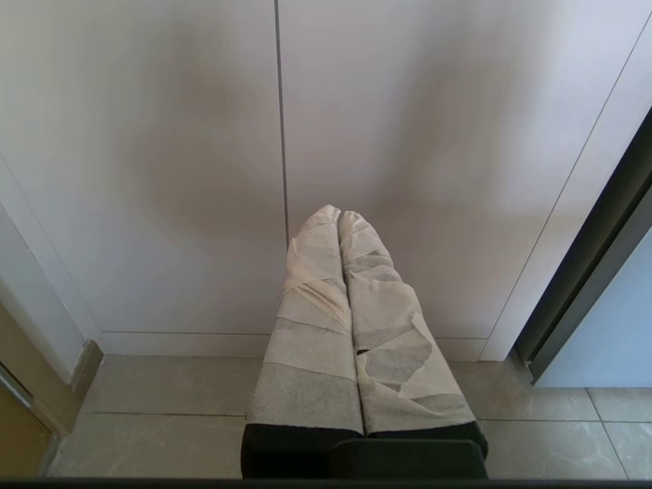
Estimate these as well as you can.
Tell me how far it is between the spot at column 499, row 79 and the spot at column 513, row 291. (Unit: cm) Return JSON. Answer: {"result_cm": 48.4}
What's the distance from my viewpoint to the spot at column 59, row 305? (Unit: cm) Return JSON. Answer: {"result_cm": 91.8}
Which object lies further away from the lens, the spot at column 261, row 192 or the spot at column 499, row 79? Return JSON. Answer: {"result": "spot at column 261, row 192"}
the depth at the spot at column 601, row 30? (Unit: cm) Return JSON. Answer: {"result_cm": 58.9}
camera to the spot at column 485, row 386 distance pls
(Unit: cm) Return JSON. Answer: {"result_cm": 109.2}
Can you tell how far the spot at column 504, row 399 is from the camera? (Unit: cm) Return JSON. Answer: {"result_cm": 106.9}
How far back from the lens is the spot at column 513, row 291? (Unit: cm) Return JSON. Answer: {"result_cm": 95.7}
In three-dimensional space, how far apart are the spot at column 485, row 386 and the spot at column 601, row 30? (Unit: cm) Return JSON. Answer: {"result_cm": 78.8}
